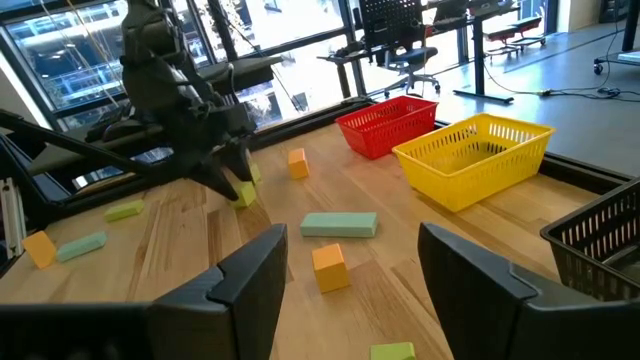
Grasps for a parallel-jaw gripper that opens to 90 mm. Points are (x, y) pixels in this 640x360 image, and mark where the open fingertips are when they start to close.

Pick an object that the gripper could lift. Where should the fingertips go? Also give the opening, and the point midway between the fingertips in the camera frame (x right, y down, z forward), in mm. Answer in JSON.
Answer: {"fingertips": [[307, 280], [357, 267]], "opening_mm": 50, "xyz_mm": [6, 90, 315]}

